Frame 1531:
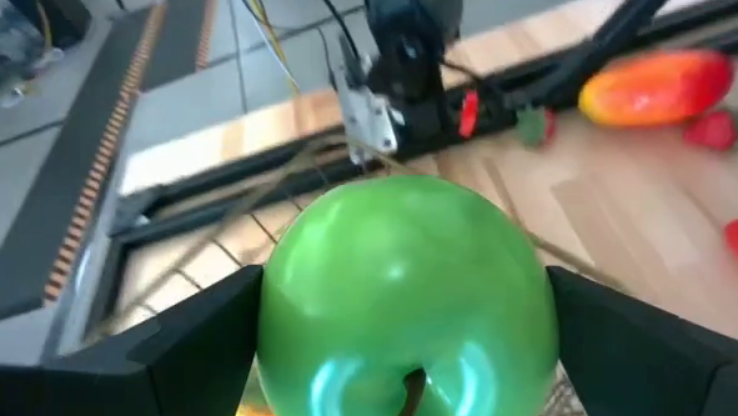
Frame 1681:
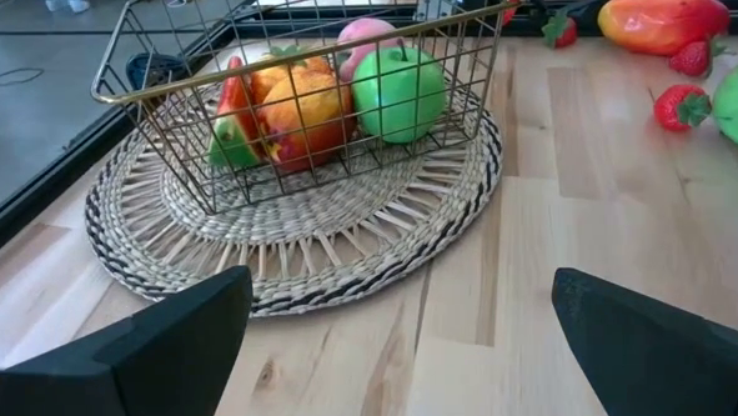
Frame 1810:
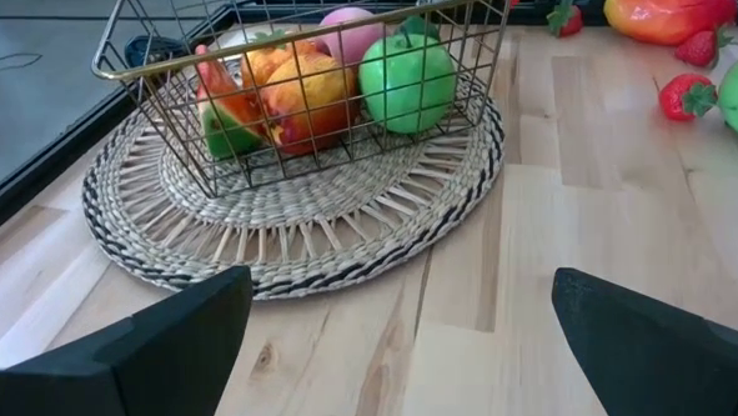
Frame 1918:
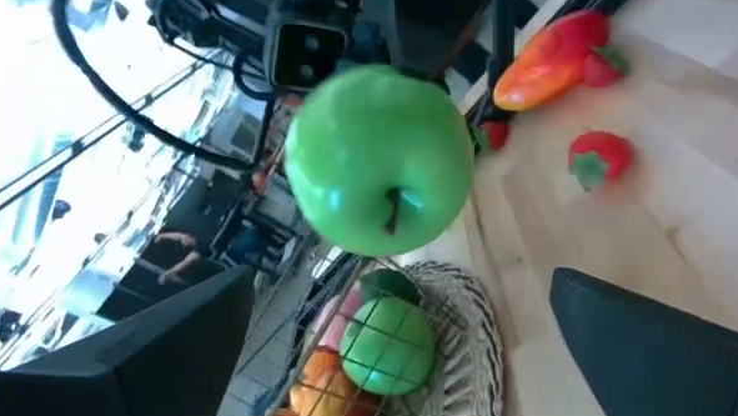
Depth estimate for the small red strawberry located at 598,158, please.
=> approximately 29.4 centimetres
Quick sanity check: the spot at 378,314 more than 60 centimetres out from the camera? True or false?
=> false
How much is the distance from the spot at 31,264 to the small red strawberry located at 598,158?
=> approximately 474.2 centimetres
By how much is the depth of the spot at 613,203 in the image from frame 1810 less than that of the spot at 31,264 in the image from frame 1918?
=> 337.9 centimetres
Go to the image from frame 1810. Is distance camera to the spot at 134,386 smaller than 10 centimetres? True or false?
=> true
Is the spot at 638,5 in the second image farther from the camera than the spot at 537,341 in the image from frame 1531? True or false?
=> true
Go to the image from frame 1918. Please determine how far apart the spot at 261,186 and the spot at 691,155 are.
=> approximately 479.1 centimetres
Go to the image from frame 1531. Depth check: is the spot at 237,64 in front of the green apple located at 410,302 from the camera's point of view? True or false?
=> false
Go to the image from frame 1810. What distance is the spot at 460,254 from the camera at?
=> approximately 27.9 centimetres
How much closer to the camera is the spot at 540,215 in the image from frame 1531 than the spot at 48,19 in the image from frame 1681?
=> 329.6 centimetres
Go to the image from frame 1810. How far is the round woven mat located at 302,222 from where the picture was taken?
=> approximately 30.6 centimetres
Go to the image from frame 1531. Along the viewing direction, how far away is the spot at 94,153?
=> approximately 230.2 centimetres
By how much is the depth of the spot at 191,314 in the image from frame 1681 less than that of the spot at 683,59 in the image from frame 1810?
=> 34.2 centimetres
